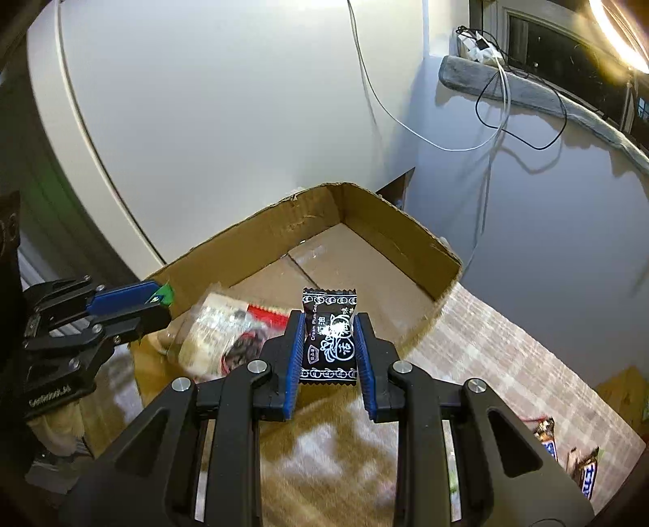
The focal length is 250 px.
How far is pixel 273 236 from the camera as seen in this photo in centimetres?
25.8

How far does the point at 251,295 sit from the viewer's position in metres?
0.245

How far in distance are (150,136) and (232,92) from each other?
0.352 ft

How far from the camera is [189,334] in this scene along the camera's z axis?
177 millimetres

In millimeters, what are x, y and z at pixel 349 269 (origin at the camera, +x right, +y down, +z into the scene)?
(24, 14, 253)

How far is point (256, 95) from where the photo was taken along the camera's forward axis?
25.5cm

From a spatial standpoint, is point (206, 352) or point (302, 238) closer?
point (206, 352)

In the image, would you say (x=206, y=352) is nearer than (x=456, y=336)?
Yes

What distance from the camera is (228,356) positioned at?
0.135 meters

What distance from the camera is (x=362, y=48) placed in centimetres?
30.0

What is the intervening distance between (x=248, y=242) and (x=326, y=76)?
270mm

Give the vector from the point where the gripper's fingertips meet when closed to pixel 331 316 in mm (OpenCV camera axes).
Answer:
(1, -7, -10)

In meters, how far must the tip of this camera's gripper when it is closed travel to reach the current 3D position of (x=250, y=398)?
0.070

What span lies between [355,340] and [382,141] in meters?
0.472

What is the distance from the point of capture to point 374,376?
7.6cm

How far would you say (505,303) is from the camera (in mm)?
601

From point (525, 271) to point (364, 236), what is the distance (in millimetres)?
532

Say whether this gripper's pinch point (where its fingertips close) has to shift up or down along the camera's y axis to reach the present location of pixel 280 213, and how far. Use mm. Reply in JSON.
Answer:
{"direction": "up", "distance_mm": 80}

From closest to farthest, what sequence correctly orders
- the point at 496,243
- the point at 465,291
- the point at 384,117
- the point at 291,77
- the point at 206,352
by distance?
1. the point at 206,352
2. the point at 465,291
3. the point at 291,77
4. the point at 384,117
5. the point at 496,243

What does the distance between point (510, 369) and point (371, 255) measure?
188mm

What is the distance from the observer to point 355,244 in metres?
0.275

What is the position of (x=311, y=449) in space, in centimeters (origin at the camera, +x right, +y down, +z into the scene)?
(-1.1, 14.7, 14.8)

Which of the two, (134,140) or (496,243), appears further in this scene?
(496,243)

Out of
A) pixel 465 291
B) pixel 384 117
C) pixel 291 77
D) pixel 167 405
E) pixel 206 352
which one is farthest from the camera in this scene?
pixel 384 117

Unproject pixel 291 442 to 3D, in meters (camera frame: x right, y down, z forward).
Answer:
(-0.026, 0.144, 0.153)

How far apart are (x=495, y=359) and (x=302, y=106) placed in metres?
0.384

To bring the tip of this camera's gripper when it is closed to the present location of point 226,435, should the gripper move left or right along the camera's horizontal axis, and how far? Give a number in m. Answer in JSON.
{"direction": "left", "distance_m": 0.026}
